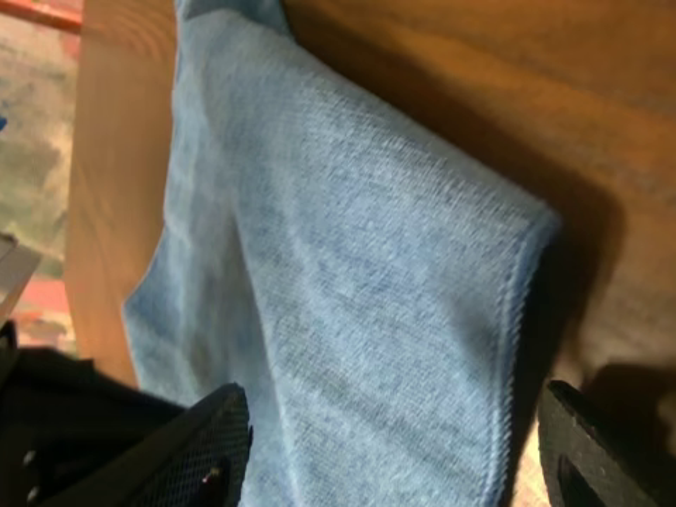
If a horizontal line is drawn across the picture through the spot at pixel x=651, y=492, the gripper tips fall above it.
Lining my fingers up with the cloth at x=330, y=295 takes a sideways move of 0.7 inches left.
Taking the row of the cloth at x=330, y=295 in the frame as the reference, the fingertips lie below it.
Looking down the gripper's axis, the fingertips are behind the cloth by 2.1 inches.
